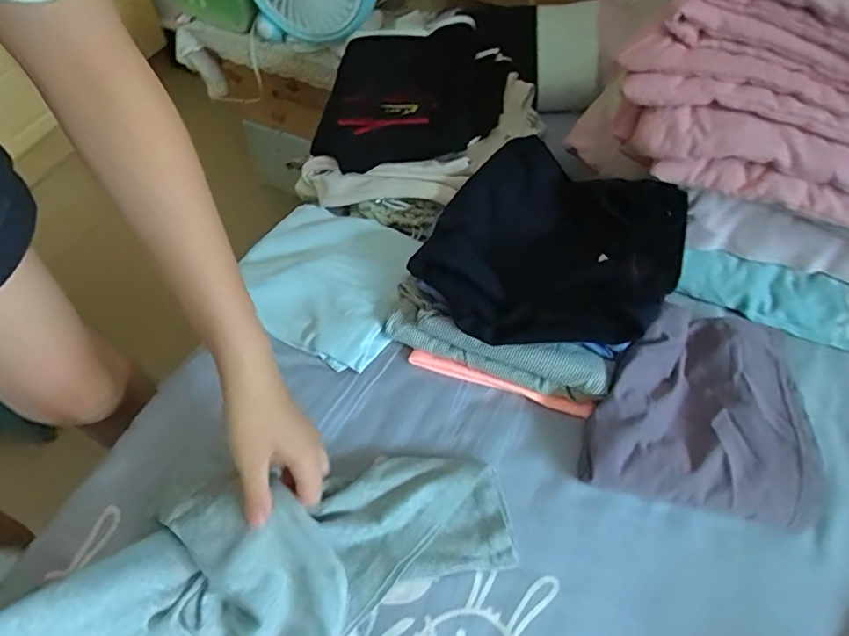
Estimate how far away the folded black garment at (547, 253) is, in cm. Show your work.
Edges: (407, 264), (681, 264)
Physical size ≈ 27.5 cm
Size in the image = 681 - 407 = 274 px
Focal length ≈ 550 px
Distance from the camera = focal length · physical size / size in the image = 550 · 27.5 / 274 = 55.2 cm
